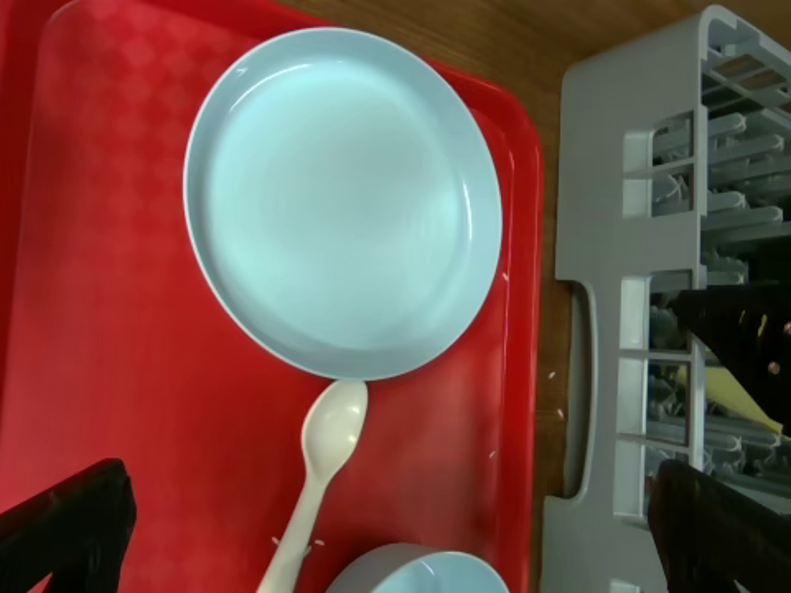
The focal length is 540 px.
(1) I need to center on the light-blue bowl at column 341, row 200. Shift left or right?
(A) right
(B) left
Solution: (B)
(2) Where's the white spoon relative to the claw, left or right?
(A) right
(B) left
Solution: (B)
(3) remaining end effector advance to the light-blue bowl at column 341, row 200?
(A) 8.6 in
(B) 12.3 in
Solution: (A)
(4) How far does the TCP still need to travel forward to reach the level of the white spoon?
(A) 3.2 in
(B) 6.0 in
Solution: (B)
